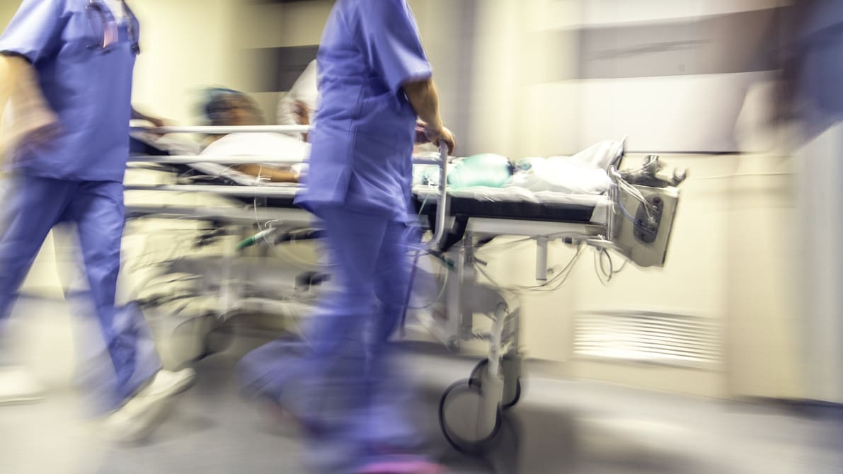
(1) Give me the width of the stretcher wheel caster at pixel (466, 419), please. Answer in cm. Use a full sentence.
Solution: The span of the stretcher wheel caster at pixel (466, 419) from edge to edge is 20.0cm.
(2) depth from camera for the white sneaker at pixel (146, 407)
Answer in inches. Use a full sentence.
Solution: Seen from the camera, the white sneaker at pixel (146, 407) lies at a depth of 66.4in.
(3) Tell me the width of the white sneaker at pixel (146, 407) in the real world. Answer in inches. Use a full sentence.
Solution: A grasp on the white sneaker at pixel (146, 407) requires a jaw opening of about 3.7in.
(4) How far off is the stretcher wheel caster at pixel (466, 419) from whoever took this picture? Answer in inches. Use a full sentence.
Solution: Seen from the camera, the stretcher wheel caster at pixel (466, 419) lies at a depth of 65.7in.
